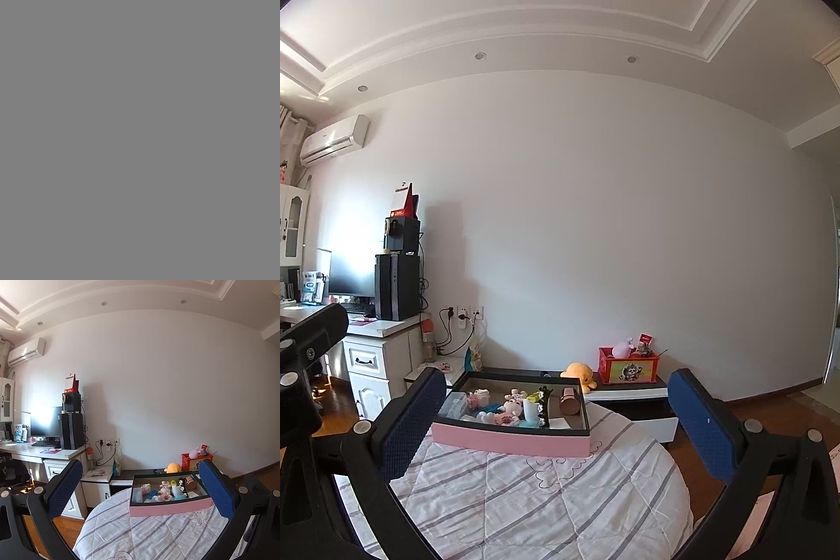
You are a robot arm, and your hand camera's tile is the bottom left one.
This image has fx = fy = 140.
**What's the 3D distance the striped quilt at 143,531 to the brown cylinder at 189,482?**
0.30 meters

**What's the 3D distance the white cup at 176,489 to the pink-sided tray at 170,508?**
0.10 meters

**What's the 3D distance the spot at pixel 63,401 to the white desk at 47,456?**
0.57 meters

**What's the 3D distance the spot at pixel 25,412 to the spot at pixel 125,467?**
1.71 meters

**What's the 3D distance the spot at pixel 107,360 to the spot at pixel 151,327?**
0.75 meters

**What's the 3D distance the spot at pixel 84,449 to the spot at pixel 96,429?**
0.29 meters

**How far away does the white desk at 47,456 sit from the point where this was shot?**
1.05 meters

